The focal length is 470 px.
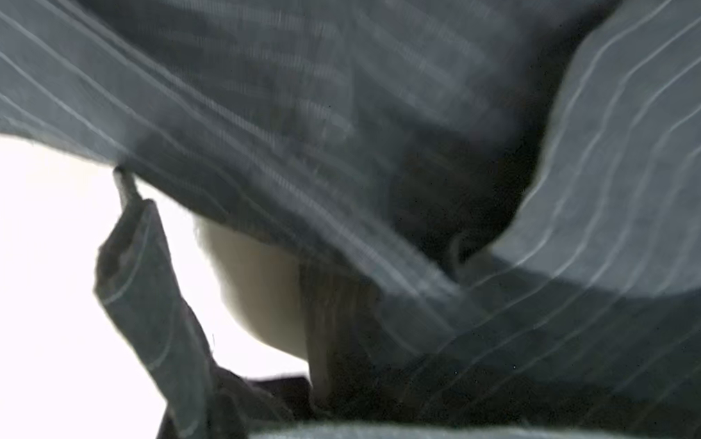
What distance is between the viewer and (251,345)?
228 millimetres

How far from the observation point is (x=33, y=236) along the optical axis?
0.630ft

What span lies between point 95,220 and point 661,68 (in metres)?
0.210

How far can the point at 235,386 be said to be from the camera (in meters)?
0.136

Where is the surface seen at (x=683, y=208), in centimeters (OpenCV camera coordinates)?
(9.8, -0.6, 18.7)

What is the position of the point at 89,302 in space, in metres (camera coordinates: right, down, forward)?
(-0.125, 0.040, 0.208)

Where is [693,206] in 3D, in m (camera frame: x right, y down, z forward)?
(0.101, -0.006, 0.187)

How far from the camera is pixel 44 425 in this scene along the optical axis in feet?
0.748

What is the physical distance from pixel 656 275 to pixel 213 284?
159mm

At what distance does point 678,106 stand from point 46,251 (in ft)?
0.796

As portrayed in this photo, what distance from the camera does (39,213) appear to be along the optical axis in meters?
0.188

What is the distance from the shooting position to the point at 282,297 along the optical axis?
0.222m

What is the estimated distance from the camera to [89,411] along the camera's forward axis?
0.229 metres

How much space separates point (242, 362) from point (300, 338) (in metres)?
0.031

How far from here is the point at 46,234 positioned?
0.632ft

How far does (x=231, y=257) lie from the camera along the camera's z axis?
0.211 meters
